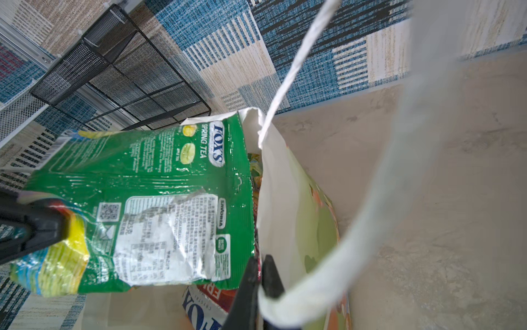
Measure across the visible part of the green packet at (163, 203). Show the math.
Real span ~ 12.4 cm
Edges: (54, 208), (252, 200)
Apparent span = sqrt((252 - 54)**2 + (208 - 200)**2) = 198 px
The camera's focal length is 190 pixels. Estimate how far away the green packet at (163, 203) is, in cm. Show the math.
Distance = focal length * real span / apparent span = 190 * 12.4 / 198 = 11.9 cm
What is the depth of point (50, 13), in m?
0.46
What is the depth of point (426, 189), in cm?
29.2
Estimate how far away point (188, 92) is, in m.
0.57
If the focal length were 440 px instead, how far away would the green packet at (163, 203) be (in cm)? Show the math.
Distance = focal length * real span / apparent span = 440 * 12.4 / 198 = 27.6 cm
